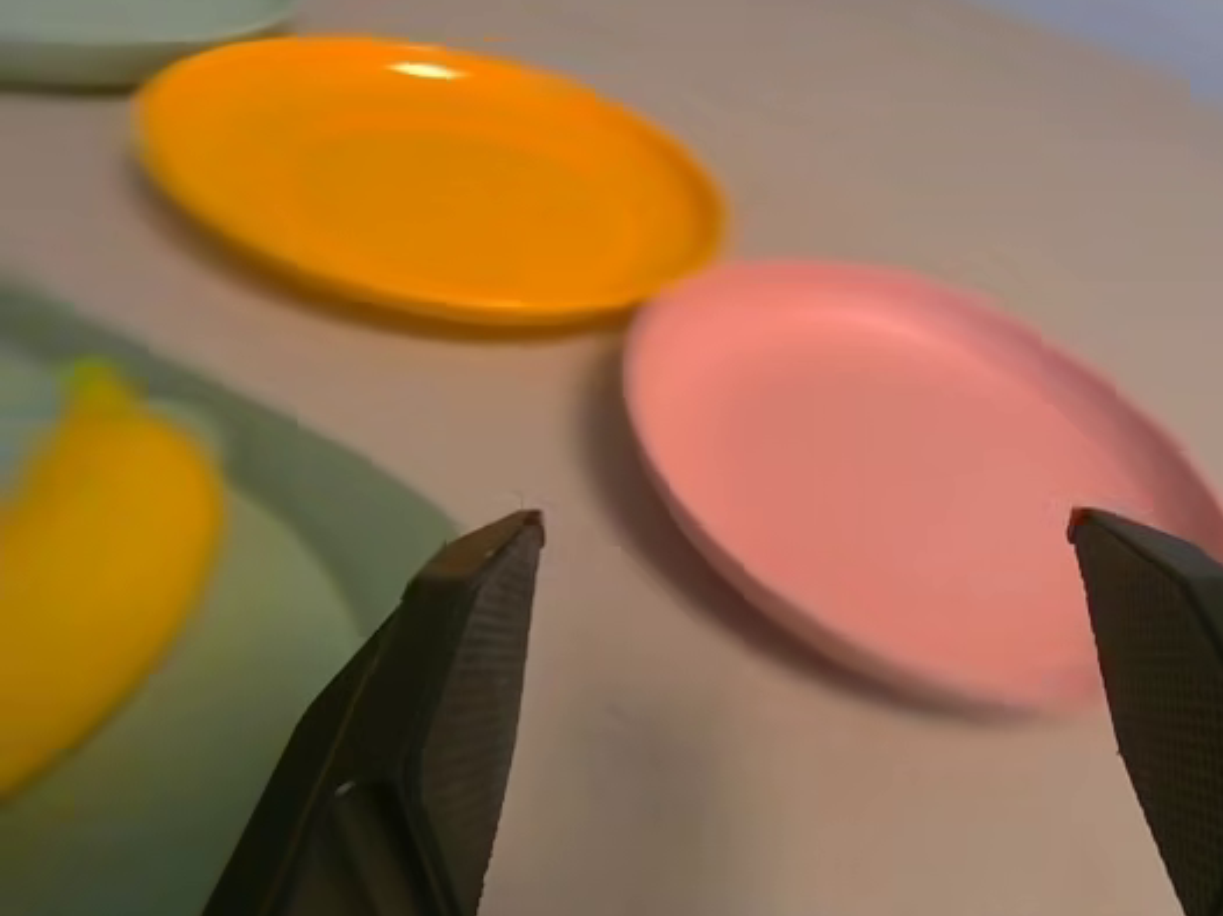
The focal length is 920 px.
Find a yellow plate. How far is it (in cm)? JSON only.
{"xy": [415, 180], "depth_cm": 33.3}
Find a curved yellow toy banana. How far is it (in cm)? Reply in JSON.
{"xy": [110, 521], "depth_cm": 18.4}
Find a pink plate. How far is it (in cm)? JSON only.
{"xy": [870, 447], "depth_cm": 29.2}
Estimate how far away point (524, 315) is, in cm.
28.0
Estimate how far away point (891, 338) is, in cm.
34.1
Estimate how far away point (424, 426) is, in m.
0.26
